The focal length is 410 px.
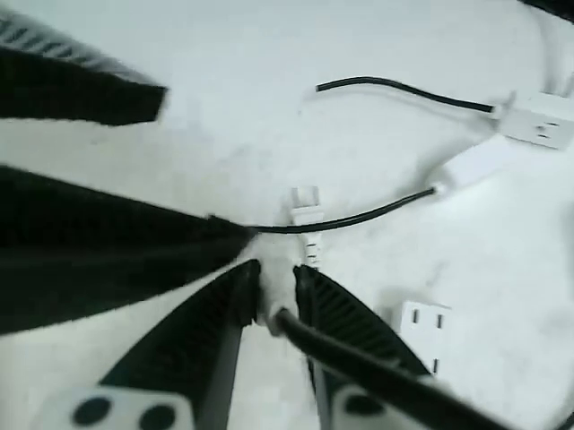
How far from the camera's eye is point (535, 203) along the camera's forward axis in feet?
0.86

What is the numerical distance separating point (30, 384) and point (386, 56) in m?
0.33

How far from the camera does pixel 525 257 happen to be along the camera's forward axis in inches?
9.64

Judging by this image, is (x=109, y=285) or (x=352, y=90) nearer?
(x=109, y=285)

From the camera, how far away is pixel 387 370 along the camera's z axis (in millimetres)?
75

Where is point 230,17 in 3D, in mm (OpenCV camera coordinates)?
(-47, -173, 369)

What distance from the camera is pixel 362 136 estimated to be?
296mm

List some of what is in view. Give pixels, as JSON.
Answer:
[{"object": "thin black cord", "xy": [358, 355]}]

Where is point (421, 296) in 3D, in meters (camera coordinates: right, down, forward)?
(0.080, 0.050, 0.234)

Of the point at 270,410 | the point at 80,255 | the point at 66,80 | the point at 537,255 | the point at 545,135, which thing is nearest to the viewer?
the point at 80,255

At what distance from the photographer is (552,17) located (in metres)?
0.35

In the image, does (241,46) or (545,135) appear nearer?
(545,135)

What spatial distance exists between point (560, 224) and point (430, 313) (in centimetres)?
10.7

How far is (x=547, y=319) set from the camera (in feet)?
0.74

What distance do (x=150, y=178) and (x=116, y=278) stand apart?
21.0 cm

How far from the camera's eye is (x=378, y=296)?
0.23 m

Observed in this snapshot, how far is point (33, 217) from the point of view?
0.07 meters

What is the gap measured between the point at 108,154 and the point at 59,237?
239 mm
